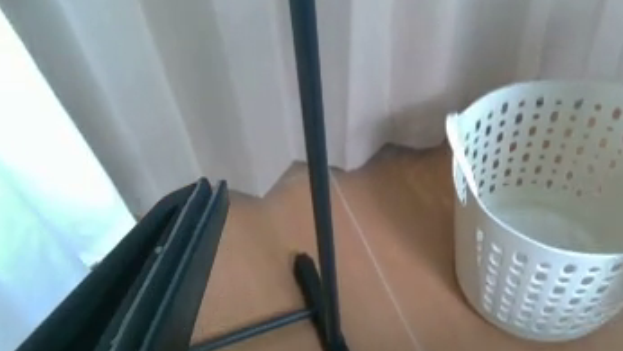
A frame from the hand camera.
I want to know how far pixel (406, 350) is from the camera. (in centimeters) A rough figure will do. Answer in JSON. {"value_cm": 102}
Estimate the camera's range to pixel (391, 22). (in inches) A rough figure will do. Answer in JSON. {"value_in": 43}
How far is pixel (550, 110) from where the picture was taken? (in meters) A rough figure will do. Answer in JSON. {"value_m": 1.04}
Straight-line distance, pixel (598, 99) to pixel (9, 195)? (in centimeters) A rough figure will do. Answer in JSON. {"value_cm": 90}
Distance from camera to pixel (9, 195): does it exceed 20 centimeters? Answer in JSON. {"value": true}
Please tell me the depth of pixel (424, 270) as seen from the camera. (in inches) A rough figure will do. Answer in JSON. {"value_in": 45}
